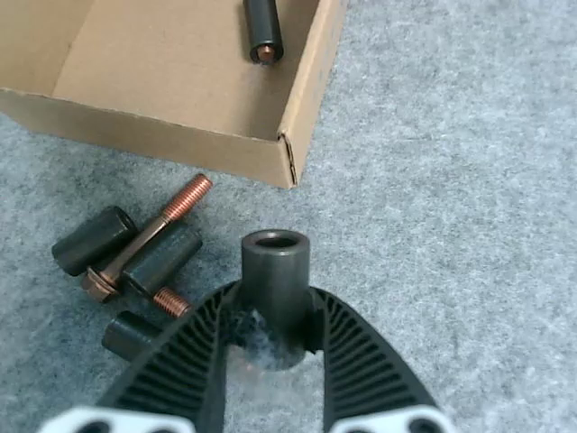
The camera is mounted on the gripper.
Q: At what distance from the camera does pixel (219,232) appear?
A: 19.7 cm.
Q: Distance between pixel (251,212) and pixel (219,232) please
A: 1.8 cm.
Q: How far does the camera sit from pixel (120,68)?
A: 22.4 cm.
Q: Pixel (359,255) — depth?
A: 19.0 cm.
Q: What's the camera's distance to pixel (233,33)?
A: 22.7 cm.
